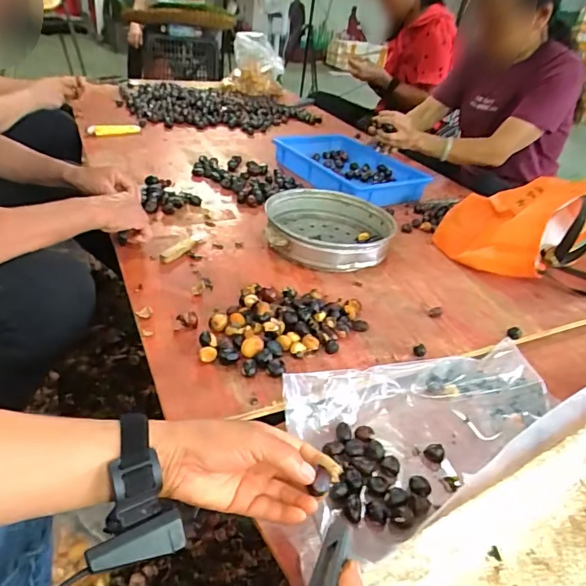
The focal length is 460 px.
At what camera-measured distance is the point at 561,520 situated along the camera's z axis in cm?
46.5

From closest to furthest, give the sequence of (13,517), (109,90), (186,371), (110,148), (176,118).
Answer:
(13,517) → (186,371) → (110,148) → (176,118) → (109,90)

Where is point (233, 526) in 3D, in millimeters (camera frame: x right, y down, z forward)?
(-105, 410, 806)

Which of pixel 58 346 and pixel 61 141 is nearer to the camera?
pixel 58 346

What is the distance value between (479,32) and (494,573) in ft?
4.520

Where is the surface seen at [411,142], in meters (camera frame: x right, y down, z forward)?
(0.325, -0.414, 1.267)

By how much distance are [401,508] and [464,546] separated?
0.211 ft

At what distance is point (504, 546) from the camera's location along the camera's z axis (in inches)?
17.10

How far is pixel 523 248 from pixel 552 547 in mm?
501

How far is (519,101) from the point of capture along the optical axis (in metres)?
1.270

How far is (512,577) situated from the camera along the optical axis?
415mm

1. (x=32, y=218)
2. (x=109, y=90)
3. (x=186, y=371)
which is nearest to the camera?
(x=186, y=371)

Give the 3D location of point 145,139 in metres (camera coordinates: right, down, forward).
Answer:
(-0.420, -0.439, 1.313)

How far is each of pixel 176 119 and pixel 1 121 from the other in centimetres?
51.8

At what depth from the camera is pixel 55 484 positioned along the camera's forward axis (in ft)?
1.048

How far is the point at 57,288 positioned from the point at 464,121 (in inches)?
51.02

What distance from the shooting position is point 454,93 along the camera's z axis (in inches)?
58.43

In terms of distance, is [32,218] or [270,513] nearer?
[270,513]

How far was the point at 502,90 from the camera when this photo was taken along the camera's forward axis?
131.8cm

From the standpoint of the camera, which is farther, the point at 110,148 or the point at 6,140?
the point at 110,148

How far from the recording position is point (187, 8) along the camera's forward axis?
2.454 m

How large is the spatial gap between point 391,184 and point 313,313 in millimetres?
534

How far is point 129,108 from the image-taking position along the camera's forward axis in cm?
155.2
